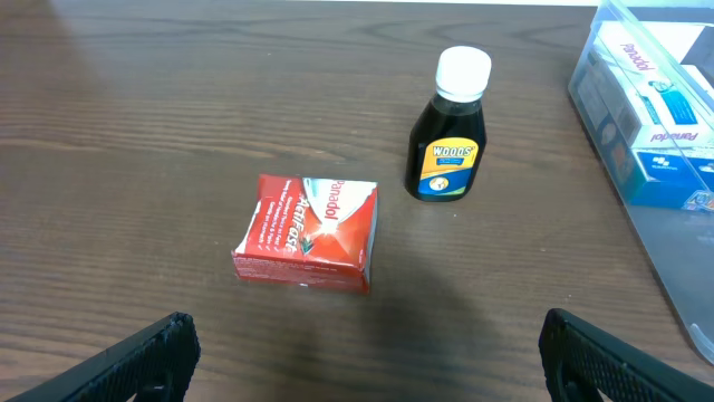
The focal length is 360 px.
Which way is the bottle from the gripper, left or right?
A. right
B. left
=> A
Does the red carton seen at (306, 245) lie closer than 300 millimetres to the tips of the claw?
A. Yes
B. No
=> A
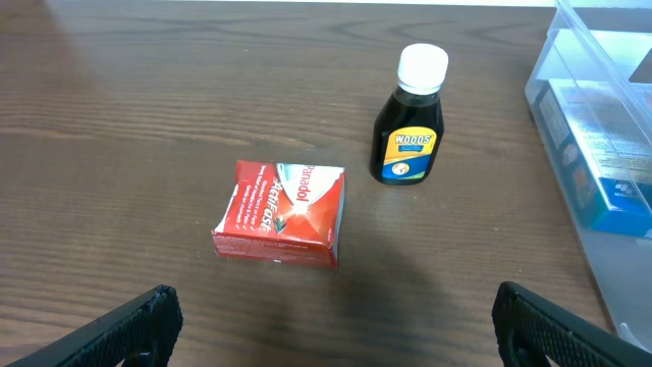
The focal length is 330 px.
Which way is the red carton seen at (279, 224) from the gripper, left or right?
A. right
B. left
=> B
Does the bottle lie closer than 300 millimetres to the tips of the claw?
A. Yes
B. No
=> A
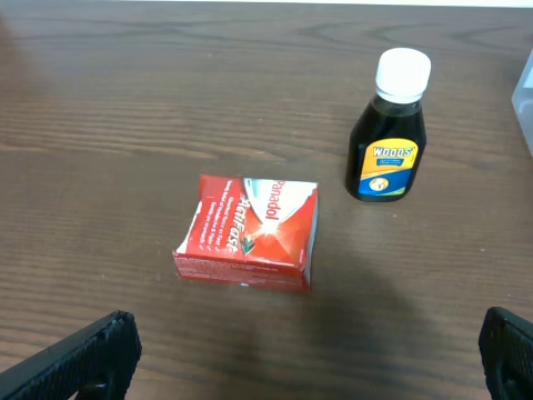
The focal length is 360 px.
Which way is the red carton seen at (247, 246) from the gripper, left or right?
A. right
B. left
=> B
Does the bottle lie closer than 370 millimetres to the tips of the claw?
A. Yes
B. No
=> A
